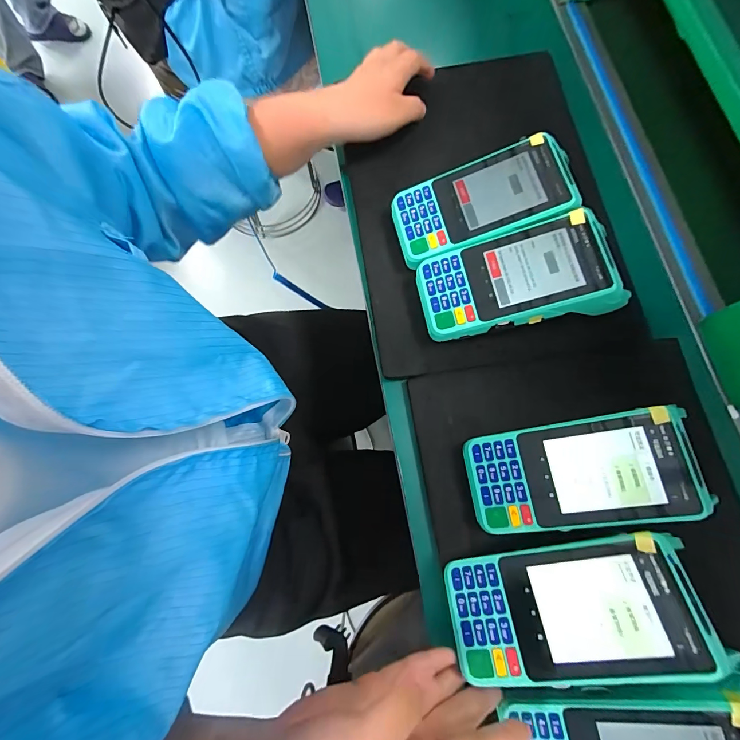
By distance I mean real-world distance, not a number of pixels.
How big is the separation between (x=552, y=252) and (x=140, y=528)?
0.329 metres

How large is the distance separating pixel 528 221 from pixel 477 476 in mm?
214

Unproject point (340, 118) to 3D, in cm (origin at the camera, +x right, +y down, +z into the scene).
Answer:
(-2.7, -23.1, 32.5)

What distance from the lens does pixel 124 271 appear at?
0.183 meters

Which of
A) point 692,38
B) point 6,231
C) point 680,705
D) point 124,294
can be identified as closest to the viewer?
point 6,231

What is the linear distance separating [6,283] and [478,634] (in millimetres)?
326

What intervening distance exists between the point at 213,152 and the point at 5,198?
19.7 centimetres

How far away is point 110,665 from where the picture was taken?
169 millimetres

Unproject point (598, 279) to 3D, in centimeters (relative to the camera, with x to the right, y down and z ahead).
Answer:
(17.6, -7.0, 27.3)

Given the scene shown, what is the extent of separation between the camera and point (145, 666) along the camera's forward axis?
18.0 centimetres

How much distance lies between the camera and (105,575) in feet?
0.503

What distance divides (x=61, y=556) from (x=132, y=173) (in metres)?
0.286

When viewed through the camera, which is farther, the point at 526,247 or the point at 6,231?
the point at 526,247

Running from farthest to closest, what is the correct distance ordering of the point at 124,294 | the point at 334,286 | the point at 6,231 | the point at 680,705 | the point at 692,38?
the point at 334,286, the point at 692,38, the point at 680,705, the point at 124,294, the point at 6,231

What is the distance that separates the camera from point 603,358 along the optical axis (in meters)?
0.322

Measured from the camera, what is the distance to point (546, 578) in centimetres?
24.1

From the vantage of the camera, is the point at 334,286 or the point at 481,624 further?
the point at 334,286

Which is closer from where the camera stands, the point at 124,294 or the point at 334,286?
the point at 124,294

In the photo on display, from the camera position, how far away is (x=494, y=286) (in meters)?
0.294

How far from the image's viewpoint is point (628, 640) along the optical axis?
0.213m

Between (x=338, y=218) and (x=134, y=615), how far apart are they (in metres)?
1.281

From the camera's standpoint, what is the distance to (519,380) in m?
0.323

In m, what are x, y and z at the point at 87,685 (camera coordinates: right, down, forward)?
(-0.128, 0.143, 0.160)
